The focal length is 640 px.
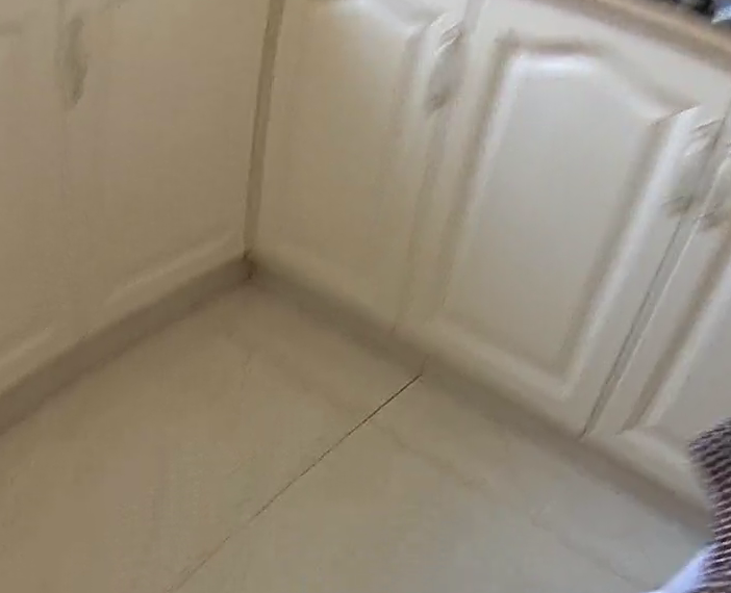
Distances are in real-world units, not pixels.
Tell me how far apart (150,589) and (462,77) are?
86.4cm

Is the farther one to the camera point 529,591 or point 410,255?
point 410,255

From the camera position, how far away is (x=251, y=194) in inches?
52.10

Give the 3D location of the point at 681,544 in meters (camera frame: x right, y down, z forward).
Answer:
(0.543, 0.417, 0.952)

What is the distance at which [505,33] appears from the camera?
0.870 m

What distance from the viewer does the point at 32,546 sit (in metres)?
0.823

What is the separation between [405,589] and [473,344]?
0.451m

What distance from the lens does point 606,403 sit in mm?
988

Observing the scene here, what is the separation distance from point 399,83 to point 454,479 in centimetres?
66.3

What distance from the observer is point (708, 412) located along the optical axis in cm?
87.1

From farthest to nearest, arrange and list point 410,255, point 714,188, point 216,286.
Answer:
point 216,286 > point 410,255 > point 714,188

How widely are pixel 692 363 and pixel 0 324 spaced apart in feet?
3.540

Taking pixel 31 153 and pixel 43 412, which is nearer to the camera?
pixel 31 153

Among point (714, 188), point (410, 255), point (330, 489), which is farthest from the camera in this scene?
point (410, 255)

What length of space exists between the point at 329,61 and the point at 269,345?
553 millimetres

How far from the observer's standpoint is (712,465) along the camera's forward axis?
0.473 m

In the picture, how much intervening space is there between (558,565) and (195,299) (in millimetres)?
883

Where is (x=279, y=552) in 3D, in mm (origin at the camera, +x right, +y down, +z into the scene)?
(-134, 363, 877)

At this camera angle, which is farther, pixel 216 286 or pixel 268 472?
pixel 216 286

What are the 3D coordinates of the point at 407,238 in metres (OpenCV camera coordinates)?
(0.071, -0.101, 1.123)

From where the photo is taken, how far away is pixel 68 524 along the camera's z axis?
865mm

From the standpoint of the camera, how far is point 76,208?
0.971 metres

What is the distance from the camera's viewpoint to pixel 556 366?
1.024 metres
